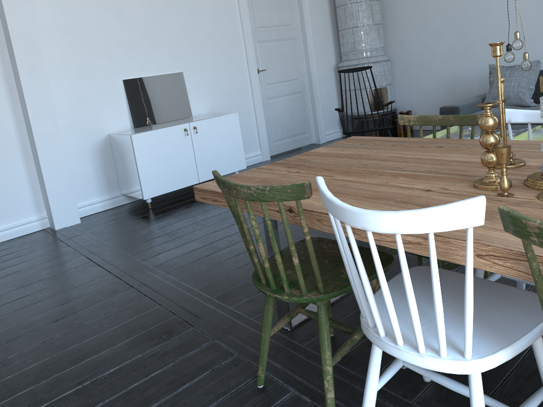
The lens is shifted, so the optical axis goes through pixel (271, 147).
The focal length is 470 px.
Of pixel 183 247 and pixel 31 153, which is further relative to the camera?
pixel 31 153

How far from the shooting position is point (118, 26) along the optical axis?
4663 millimetres

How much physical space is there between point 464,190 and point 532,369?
0.76 m

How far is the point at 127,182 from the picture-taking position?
4528 mm

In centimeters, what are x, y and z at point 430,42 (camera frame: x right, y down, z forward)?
(208, -138, 611)

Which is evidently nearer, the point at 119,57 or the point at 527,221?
the point at 527,221

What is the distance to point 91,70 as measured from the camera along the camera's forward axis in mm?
4510

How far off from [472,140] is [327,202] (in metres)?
1.14

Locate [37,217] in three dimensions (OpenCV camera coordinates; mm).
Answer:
(-2131, 635, 4251)

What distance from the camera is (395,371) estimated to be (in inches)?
55.3

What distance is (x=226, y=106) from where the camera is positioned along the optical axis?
5.53 metres

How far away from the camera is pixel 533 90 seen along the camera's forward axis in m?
4.72

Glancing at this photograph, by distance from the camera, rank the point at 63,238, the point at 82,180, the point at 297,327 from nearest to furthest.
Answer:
the point at 297,327 < the point at 63,238 < the point at 82,180

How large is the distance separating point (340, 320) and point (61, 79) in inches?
137

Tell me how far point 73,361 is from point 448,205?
1.87m

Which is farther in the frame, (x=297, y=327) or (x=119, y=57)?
(x=119, y=57)

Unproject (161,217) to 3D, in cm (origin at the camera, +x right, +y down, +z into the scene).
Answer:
(-96, 61, 410)

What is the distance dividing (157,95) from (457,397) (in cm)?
409

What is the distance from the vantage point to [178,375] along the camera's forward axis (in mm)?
1861

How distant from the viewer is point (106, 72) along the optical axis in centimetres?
461

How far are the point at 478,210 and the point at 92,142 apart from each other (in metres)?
4.22

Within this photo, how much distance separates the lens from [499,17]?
212 inches

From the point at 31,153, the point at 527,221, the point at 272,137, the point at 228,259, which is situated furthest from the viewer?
the point at 272,137
